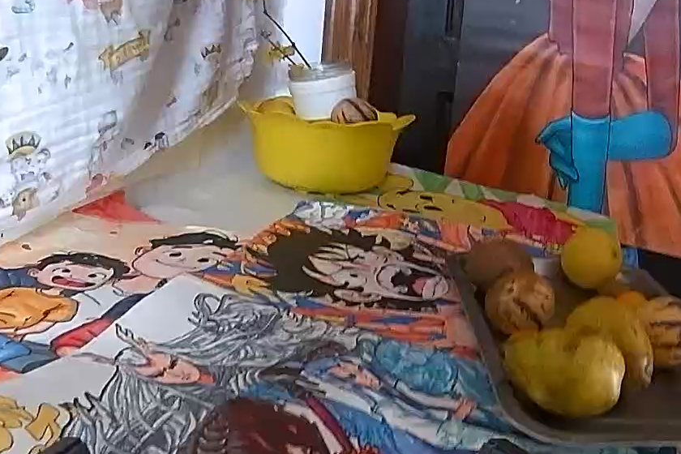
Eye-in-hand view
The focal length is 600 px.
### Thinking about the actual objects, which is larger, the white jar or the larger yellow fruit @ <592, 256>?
the white jar

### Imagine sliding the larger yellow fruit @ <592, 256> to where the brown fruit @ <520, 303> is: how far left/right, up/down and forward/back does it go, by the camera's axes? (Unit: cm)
10.5 centimetres to the left, then 3.9 centimetres down, then 8.1 centimetres back

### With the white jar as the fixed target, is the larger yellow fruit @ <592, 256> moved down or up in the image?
up

